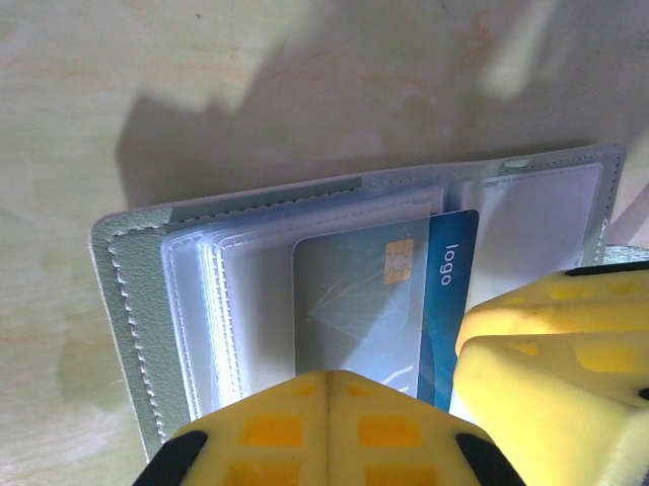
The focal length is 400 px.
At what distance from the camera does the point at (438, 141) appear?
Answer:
Roughly 10.5 cm
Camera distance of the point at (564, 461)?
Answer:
Roughly 7.1 cm
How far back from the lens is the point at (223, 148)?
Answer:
Roughly 8.1 cm
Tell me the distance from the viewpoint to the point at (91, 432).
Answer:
Roughly 8.9 cm
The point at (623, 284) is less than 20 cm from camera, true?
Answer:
Yes
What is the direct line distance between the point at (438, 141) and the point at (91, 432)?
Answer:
Roughly 10.9 cm
